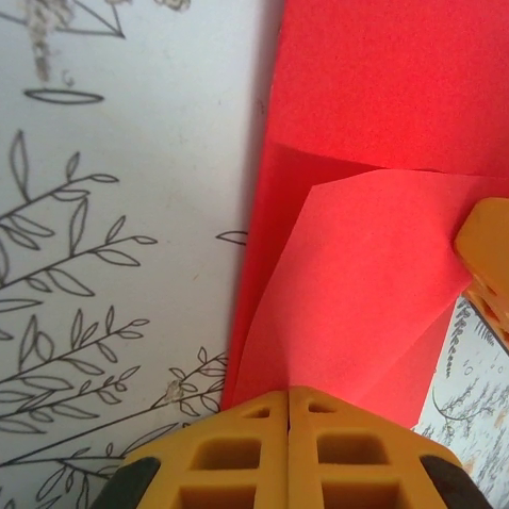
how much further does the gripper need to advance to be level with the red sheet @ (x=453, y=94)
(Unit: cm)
3.0 cm
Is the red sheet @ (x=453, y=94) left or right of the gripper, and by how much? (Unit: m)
right: 0.036 m
